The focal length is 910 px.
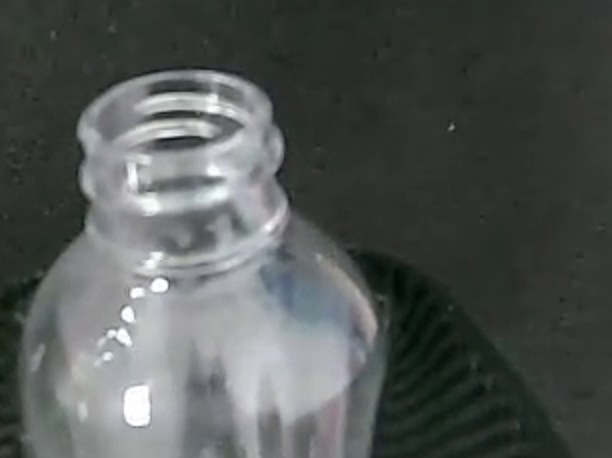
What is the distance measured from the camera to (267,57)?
164 millimetres

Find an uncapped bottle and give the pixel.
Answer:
(185, 217)

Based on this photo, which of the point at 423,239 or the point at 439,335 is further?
the point at 423,239

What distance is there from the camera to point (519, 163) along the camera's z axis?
0.179 m

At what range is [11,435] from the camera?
0.097 meters

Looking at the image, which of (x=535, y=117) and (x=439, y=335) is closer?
(x=439, y=335)

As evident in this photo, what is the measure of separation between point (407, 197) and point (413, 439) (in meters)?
0.087

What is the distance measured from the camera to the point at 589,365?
0.666ft

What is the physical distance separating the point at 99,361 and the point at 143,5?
7.4cm

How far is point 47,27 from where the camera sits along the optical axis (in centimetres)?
15.8

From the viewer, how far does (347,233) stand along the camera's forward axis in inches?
7.17

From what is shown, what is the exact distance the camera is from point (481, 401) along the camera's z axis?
10.1cm

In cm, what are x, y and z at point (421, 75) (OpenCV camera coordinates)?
(2.1, -2.9, 16.8)

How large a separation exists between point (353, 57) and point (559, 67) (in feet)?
0.126

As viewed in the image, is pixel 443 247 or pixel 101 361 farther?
pixel 443 247

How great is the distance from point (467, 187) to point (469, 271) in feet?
0.063

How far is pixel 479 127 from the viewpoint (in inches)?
6.86

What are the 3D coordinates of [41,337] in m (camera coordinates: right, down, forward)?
(-0.032, 0.013, 0.110)
